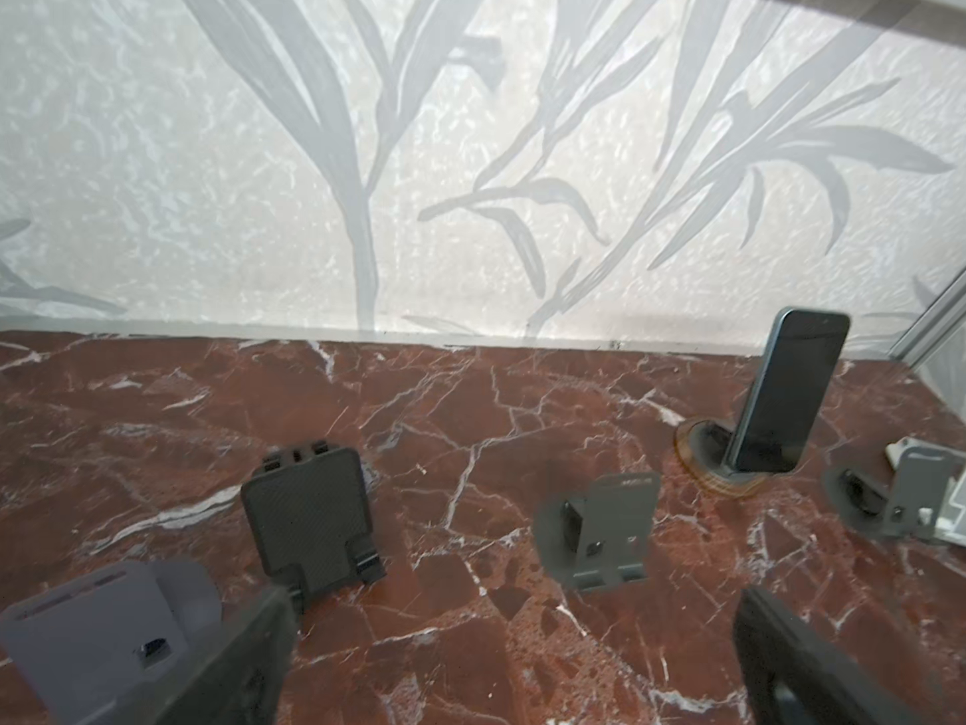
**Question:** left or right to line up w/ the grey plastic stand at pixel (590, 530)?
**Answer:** Right, as far as I can tell.

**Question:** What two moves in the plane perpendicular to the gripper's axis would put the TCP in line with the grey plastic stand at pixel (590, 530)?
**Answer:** The gripper should go 56 millimetres right and 157 millimetres down.

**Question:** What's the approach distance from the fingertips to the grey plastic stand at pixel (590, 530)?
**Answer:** 171 millimetres more.

